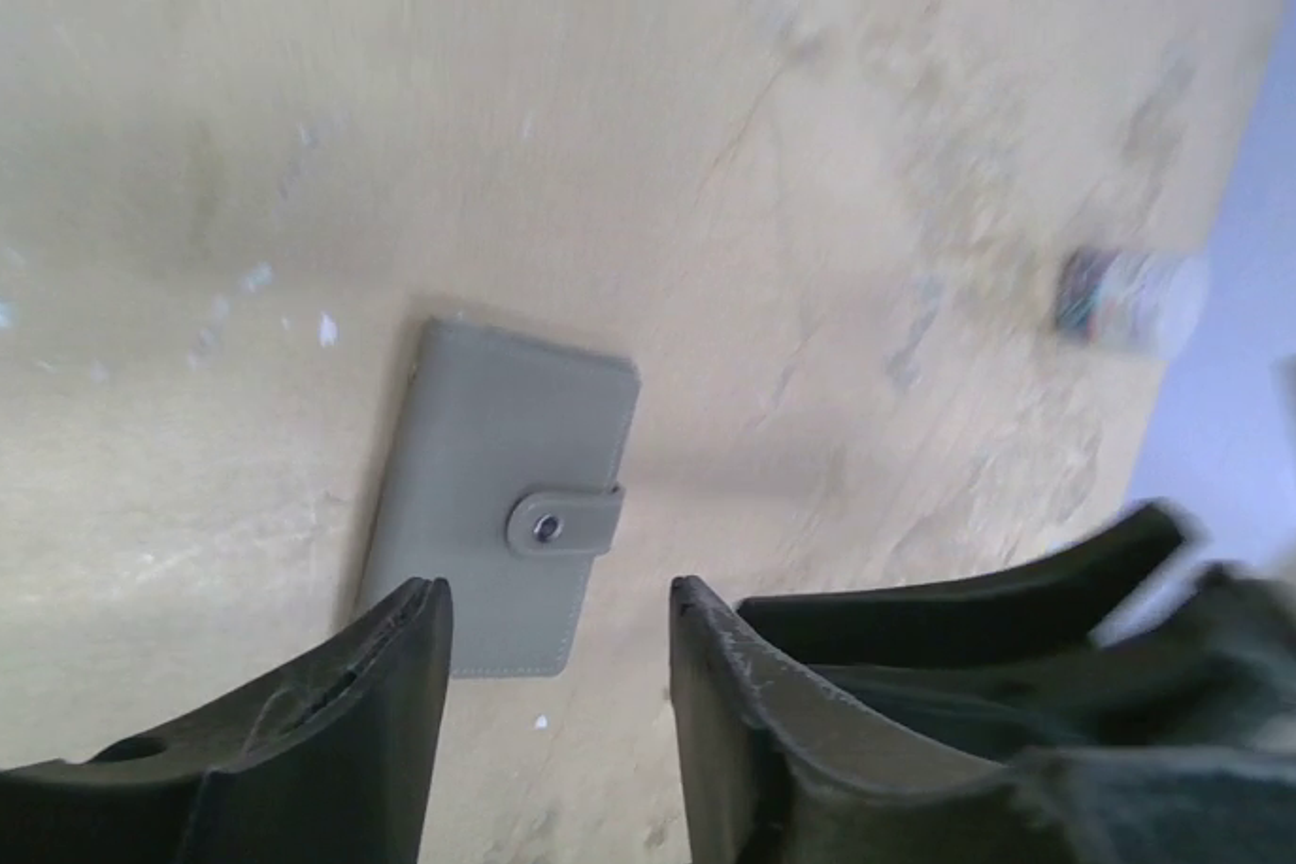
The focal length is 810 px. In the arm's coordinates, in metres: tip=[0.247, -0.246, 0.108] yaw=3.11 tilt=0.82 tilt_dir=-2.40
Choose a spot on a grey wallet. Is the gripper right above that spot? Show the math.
Grey wallet: pixel (502, 493)
Where the gripper would land: (348, 463)
Offset right in the image ≈ 0.044 m
Offset up in the image ≈ -0.016 m
Image right, in the arm's axes = (cos(yaw), sin(yaw)) = (cos(3.11), sin(3.11)) = (-1.000, 0.032)
Image up, in the arm's axes = (-sin(yaw), cos(yaw)) = (-0.032, -1.000)
Move = offset right * image right + offset up * image up = 0.044 * (-1.000, 0.032) + (-0.016) * (-0.032, -1.000) = (-0.043, 0.017) m
Goal = tip + move = (0.247, -0.246) + (-0.043, 0.017) = (0.204, -0.229) m
Length of the move = sqrt((-0.043)^2 + 0.017^2) = 0.046 m
Lined up (within 0.02 m)? 0.046 >= 0.02, so no
